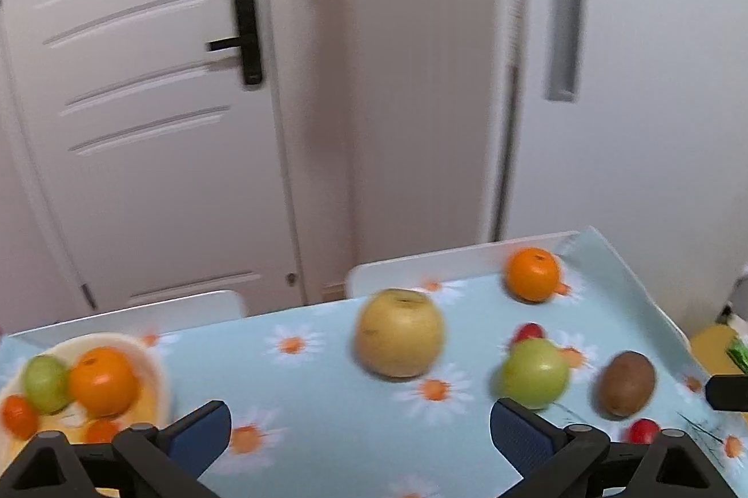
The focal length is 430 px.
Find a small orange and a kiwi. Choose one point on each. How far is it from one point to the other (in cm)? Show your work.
Small orange: pixel (532, 269), depth ≈ 40.0 cm
Kiwi: pixel (624, 390), depth ≈ 28.8 cm
Offset across the image ≈ 11.1 cm
Depth offset = 40.0 − 28.8 = 11.2 cm
Distance = √(offset across the image² + depth offset²) = √(11.1² + 11.2²) = 15.8 cm
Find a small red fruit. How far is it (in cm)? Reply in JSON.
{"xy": [643, 431], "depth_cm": 26.3}
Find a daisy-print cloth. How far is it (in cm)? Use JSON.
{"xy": [329, 441], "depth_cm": 30.8}
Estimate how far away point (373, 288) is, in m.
0.425
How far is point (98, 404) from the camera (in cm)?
29.2
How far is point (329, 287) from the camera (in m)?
1.540
